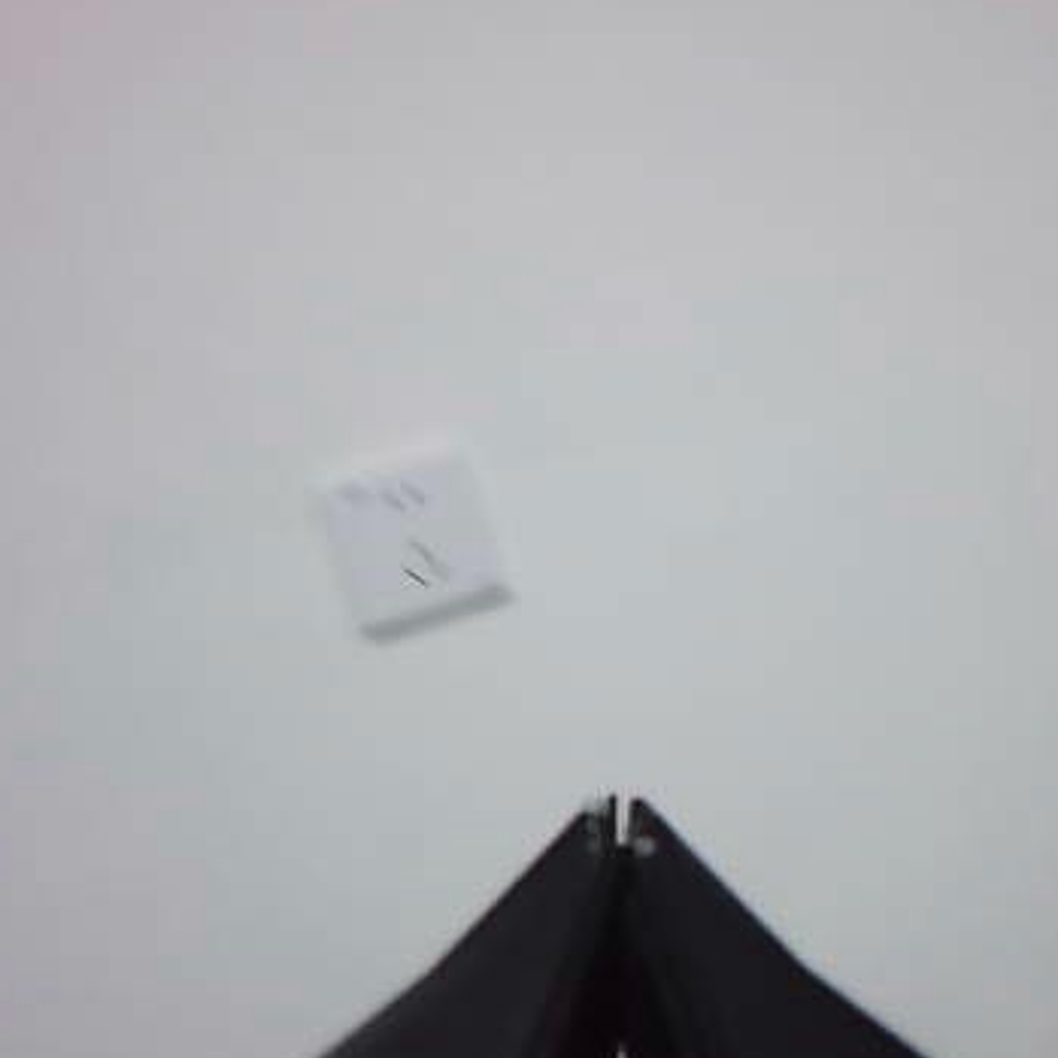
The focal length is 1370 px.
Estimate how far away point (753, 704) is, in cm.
81.3
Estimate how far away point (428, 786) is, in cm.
77.8
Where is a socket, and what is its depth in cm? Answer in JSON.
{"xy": [413, 541], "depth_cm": 76.3}
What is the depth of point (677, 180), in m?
0.797
